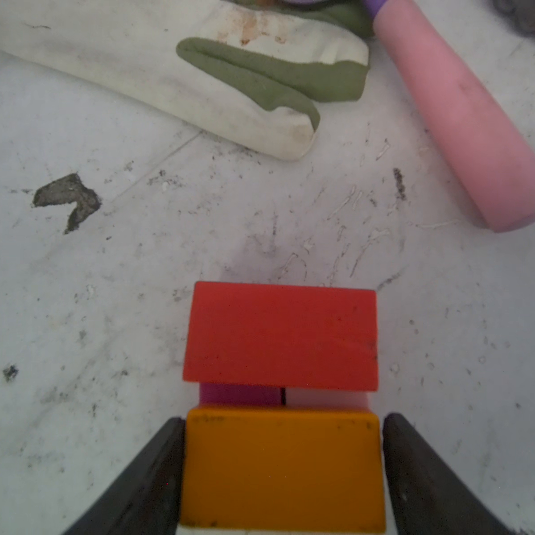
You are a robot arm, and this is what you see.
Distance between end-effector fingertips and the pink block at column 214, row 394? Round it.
~1 in
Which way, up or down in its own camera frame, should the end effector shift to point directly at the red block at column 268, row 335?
up
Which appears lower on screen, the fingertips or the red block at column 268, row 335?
the fingertips
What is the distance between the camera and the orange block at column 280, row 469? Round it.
~3 in
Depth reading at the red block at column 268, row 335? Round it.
~4 in
